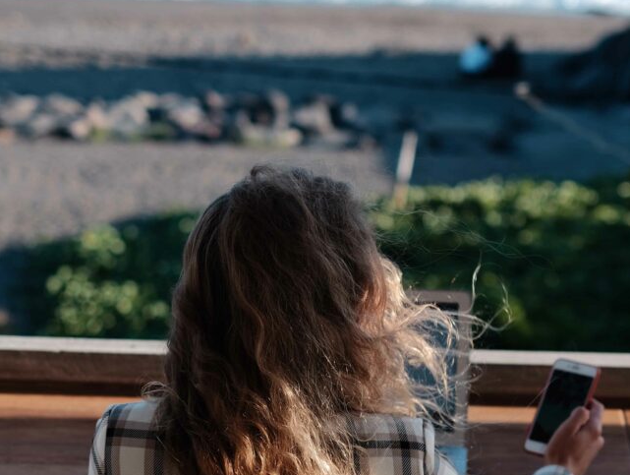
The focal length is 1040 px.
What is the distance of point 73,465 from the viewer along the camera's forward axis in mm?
2121

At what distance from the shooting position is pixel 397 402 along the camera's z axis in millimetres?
1413

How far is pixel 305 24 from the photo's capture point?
54.3 feet

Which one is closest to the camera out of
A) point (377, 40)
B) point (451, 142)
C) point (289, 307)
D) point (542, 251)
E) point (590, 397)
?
point (289, 307)

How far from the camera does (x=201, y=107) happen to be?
11659 mm

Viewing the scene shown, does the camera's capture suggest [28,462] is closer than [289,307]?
No

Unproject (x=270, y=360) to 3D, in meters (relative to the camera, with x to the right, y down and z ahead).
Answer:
(-0.05, 0.15, 1.27)

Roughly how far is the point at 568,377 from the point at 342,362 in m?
0.78

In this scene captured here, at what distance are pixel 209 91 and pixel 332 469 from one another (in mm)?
11063

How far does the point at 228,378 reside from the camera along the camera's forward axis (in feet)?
4.20

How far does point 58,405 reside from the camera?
2.32 meters

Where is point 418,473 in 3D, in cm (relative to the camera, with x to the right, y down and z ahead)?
(13, 30, 131)

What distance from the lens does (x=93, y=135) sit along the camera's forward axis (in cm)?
1042

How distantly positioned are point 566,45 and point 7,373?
13818 mm

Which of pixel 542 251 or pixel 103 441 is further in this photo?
pixel 542 251

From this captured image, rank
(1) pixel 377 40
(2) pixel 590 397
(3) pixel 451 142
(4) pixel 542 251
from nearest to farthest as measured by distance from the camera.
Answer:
(2) pixel 590 397 < (4) pixel 542 251 < (3) pixel 451 142 < (1) pixel 377 40

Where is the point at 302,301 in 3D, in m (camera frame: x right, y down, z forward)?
(-0.02, 0.08, 1.27)

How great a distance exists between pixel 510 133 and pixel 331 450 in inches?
385

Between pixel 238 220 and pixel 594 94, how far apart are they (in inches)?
472

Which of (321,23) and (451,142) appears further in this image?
(321,23)

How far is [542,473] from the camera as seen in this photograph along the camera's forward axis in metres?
1.76

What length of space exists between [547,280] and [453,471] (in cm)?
434

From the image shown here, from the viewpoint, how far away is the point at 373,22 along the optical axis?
16.7m
